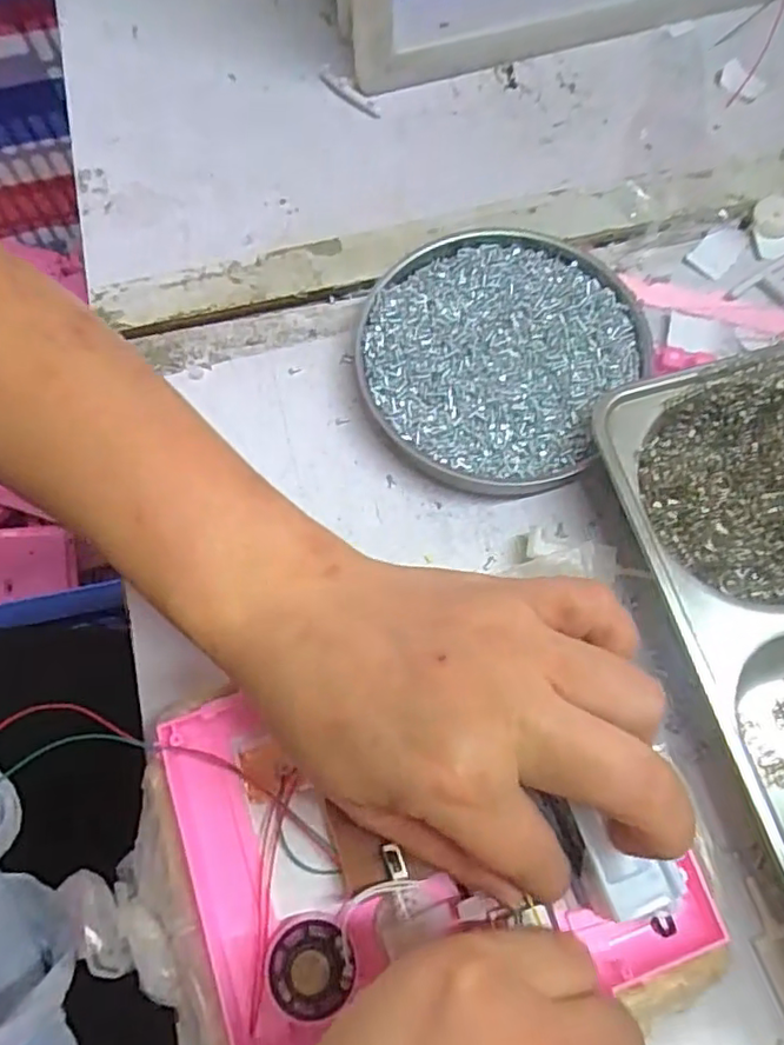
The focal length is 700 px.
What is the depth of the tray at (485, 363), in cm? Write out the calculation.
Endpoints: (354, 363), (651, 363)
Actual span ≈ 14.2 cm
Span in the image = 651 − 354 = 297 px
Depth = focal length × actual span ÷ span in the image = 700 × 14.2 ÷ 297 = 33.5 cm
